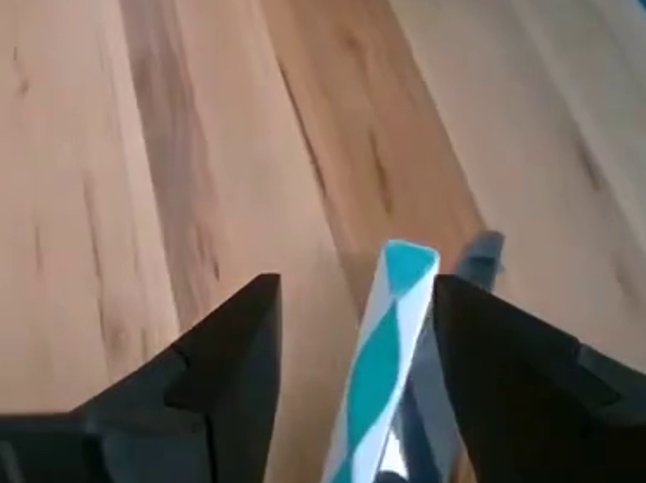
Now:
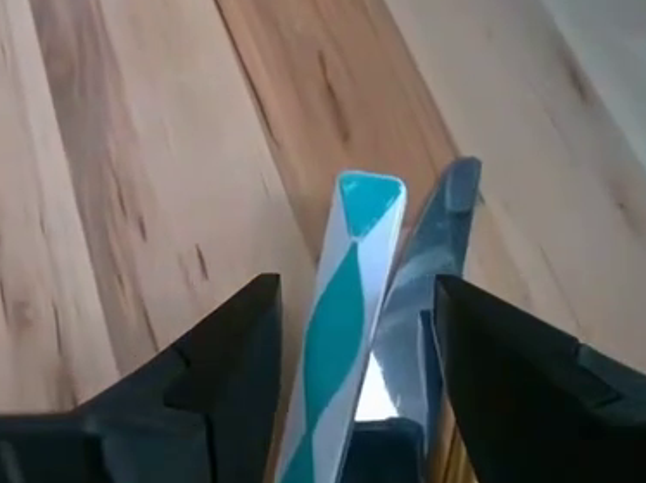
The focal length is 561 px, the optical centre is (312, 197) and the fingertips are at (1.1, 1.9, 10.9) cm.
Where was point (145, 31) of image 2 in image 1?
[227, 106]
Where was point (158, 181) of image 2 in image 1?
[231, 234]
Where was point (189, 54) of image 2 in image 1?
[262, 127]
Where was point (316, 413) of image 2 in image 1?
[354, 441]
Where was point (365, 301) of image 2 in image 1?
[401, 352]
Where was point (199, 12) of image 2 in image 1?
[272, 92]
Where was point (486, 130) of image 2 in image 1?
[510, 208]
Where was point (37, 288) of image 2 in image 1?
[129, 314]
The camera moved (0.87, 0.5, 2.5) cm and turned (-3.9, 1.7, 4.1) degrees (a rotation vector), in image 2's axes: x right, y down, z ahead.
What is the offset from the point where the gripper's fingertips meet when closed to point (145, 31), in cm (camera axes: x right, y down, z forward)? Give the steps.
Match in image 1: (227, 106)
Lens distortion: small
With the camera's turn undone = (227, 106) rotated by (3.9, -1.7, -4.1) degrees = (201, 73)
Disparity in x = 201 - 145 = 56 px
Pixels from centre = 201 - 312 = -111 px
Depth = (focal length * move right - pixels from centre * move ahead) / disparity = (561 * 0.87 - (-111) * 2.5) / 56 = (488.07 - (-277.5)) / 56 = 765.57 / 56 = 13.7 cm
Right of the camera = (x - centre x) * depth / focal length = (145 - 312) * 13.7 / 561 = -4.1 cm
Down from the camera = (y - centre y) * depth / focal length = (31 - 197) * 13.7 / 561 = -4.1 cm
From the fingertips = (right, down, depth) - fingertips = (-4.1, -4.1, 13.7) - (1.1, 1.9, 10.9) = (-5.2, -6.0, 2.8) cm
Is that point where the fingertips would close? no
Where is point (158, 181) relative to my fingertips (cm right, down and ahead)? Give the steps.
Match in image 1: (231, 234)
Lens distortion: small
With the camera's turn undone = (231, 234) rotated by (3.9, -1.7, -4.1) degrees = (216, 202)
Disparity in x = 216 - 158 = 58 px
Pixels from centre = 216 - 312 = -96 px
Depth = (focal length * move right - pixels from centre * move ahead) / disparity = (561 * 0.87 - (-96) * 2.5) / 58 = (488.07 - (-240)) / 58 = 728.07 / 58 = 12.6 cm
Right of the camera = (x - centre x) * depth / focal length = (158 - 312) * 12.6 / 561 = -3.5 cm
Down from the camera = (y - centre y) * depth / focal length = (181 - 197) * 12.6 / 561 = -0.4 cm
From the fingertips = (right, down, depth) - fingertips = (-3.5, -0.4, 12.6) - (1.1, 1.9, 10.9) = (-4.6, -2.3, 1.7) cm
Is that point where the fingertips would close? no
